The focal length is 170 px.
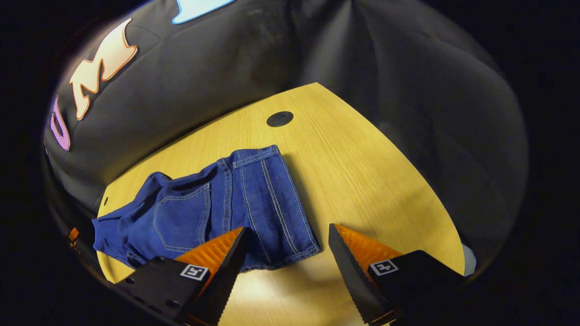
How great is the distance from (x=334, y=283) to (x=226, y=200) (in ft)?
0.543

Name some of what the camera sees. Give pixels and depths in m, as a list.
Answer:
- jeans [215, 209]: 0.185 m

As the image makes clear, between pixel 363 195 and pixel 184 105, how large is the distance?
455 millimetres

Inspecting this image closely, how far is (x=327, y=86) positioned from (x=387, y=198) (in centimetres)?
42.9

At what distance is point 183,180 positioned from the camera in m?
0.204

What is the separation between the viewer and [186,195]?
0.213 m

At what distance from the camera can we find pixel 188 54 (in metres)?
0.245

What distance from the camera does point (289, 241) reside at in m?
0.141

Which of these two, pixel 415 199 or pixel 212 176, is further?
pixel 212 176

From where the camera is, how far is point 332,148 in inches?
9.25

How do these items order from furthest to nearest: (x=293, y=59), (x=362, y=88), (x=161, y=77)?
(x=362, y=88) > (x=293, y=59) > (x=161, y=77)

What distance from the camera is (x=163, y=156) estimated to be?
37.7 cm

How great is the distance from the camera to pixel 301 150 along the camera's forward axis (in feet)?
0.818

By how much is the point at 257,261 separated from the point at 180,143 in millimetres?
413

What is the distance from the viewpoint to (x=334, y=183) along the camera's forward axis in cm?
19.6

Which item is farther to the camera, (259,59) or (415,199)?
(259,59)

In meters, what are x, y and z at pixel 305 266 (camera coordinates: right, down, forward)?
(0.017, 0.119, 0.136)

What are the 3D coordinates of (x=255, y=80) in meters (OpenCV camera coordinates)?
(-0.087, -0.243, 0.371)
